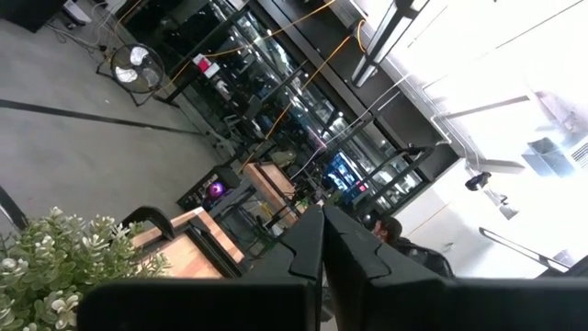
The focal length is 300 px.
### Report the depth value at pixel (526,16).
It's about 204.4 cm away.

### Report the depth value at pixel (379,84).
It's about 410.4 cm away.

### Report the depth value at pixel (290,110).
It's about 421.6 cm away.

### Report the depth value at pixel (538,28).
It's about 204.0 cm away.

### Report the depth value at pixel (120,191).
It's about 234.6 cm away.

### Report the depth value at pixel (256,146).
It's about 432.6 cm away.

